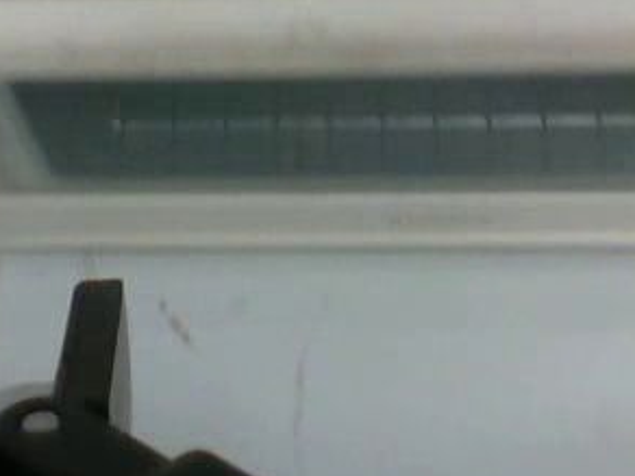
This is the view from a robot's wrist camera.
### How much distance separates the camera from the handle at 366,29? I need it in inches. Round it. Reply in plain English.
From where the picture was taken, the handle at 366,29 is about 13in away.

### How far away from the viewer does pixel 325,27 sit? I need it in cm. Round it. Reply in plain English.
The camera is separated from pixel 325,27 by 33cm.

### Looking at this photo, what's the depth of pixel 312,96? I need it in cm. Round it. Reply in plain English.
In this image, the depth of pixel 312,96 is roughly 64cm.

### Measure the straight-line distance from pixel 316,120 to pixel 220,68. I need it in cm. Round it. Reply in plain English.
The 3D distance between pixel 316,120 and pixel 220,68 comes to 29cm.

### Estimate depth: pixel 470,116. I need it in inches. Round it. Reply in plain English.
Pixel 470,116 is at a depth of 25in.

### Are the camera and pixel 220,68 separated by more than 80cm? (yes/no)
no

